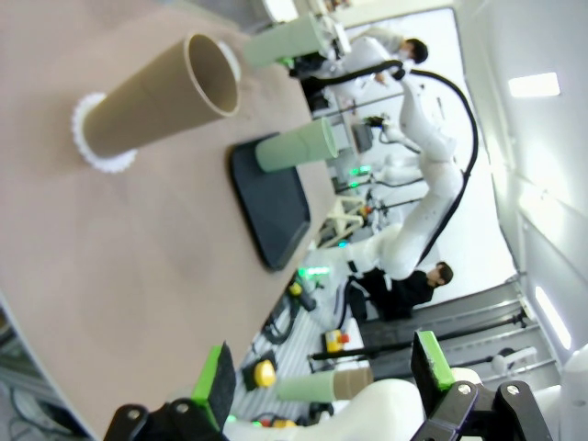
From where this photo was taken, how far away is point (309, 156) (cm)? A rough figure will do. 66
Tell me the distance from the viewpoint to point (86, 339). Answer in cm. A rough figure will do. 26
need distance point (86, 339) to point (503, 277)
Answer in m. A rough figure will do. 4.76
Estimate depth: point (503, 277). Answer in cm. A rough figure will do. 389
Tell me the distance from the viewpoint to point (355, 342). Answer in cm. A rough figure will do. 136
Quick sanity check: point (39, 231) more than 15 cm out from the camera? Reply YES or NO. YES.
